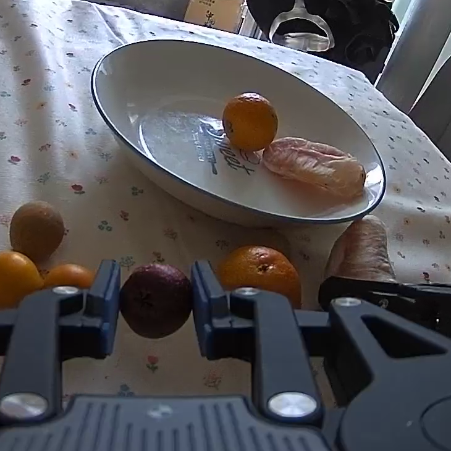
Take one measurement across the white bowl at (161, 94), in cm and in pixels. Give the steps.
Real span ≈ 19.5 cm
Opposite edges: (92, 73), (378, 201)
Span in pixels = √((378 − 92)² + (201 − 73)²) = 313 px
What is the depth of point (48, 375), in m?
0.066
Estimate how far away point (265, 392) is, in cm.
6.2
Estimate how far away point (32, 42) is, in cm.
35.9
